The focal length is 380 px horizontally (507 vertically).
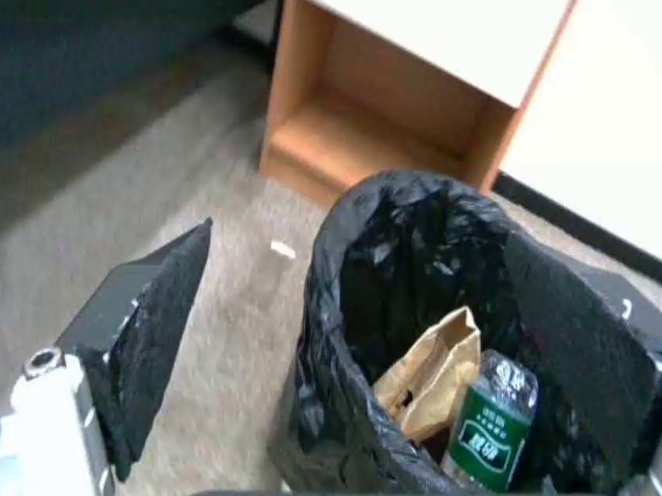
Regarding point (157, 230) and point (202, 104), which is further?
point (202, 104)

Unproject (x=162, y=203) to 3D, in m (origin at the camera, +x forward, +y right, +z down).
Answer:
(0.635, -0.281, -0.056)

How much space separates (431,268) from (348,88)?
2.024 ft

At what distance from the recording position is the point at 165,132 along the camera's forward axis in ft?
2.445

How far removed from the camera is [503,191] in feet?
3.299

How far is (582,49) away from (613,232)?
1.194 feet

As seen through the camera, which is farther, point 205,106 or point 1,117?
point 205,106

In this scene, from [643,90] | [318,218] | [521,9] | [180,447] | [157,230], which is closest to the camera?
[180,447]

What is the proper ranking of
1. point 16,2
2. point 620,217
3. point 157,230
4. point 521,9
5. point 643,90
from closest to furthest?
point 16,2, point 521,9, point 157,230, point 643,90, point 620,217

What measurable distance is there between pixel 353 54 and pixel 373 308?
0.619 m

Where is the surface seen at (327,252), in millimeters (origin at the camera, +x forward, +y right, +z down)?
(278, -2, 2)

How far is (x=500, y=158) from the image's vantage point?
0.595 metres

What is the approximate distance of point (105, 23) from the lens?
0.412 metres

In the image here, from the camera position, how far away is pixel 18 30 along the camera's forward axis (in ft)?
1.069

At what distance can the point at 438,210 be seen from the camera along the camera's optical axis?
0.361 metres

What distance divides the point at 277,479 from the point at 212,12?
1.726 feet

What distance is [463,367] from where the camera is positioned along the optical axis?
1.252 feet

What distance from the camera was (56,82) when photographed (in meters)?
0.380

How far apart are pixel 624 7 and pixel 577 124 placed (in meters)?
0.194

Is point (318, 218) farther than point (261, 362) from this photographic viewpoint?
Yes

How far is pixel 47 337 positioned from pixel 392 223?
0.423 meters

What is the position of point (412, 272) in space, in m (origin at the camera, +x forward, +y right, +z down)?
(0.389, 0.083, 0.018)

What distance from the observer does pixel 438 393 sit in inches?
15.30
